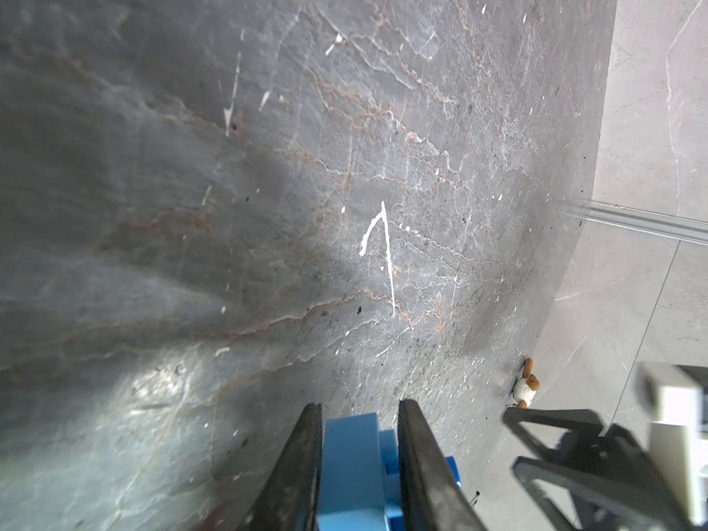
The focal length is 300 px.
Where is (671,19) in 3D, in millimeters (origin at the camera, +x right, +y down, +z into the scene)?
(377, -273, 335)

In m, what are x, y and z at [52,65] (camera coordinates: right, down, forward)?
(-0.057, -0.036, 0.056)

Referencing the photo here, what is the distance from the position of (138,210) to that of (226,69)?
4.0 cm

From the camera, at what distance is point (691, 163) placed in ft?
1.641

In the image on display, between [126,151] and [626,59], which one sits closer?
[126,151]

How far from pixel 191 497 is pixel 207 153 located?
0.373ft

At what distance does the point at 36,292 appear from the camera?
0.066 meters

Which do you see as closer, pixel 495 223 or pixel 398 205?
pixel 398 205

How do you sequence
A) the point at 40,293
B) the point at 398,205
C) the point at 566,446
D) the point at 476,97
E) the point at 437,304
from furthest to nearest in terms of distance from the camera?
the point at 566,446 > the point at 437,304 > the point at 476,97 > the point at 398,205 > the point at 40,293

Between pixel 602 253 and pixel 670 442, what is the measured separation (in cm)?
67.2

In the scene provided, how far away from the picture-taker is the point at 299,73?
0.298ft

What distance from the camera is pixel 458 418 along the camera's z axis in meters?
0.368

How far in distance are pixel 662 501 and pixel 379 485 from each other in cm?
23.7

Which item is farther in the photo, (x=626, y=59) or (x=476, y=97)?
(x=626, y=59)

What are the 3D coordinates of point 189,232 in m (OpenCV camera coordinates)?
(-0.045, -0.009, 0.084)

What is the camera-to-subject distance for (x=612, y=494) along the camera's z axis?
0.659 ft

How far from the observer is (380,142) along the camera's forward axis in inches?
4.93

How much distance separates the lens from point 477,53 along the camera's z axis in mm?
157

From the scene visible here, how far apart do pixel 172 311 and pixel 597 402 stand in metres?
0.876

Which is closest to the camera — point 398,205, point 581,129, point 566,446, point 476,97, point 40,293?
point 40,293

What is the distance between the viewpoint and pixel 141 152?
7.0 cm

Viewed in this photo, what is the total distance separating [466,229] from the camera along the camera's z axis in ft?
0.707

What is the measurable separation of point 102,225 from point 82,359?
32 millimetres
